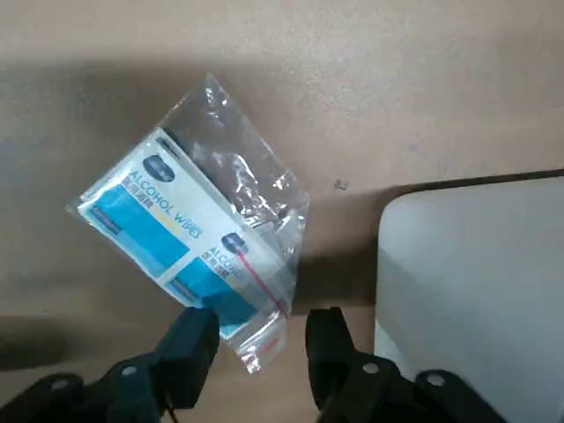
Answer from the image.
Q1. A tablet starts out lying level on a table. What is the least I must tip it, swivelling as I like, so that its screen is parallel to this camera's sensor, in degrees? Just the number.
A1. 20

